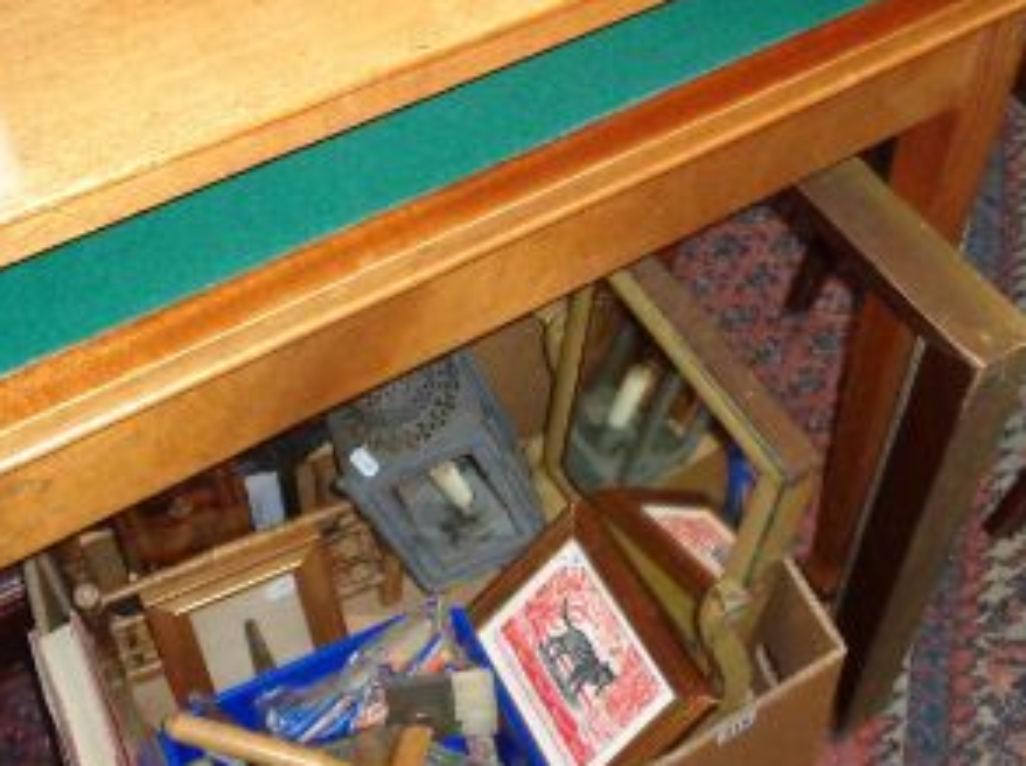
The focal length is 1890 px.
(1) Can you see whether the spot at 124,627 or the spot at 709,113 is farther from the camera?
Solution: spot at 124,627
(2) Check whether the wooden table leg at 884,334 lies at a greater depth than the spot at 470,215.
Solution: Yes.
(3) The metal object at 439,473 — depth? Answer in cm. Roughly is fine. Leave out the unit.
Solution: 146
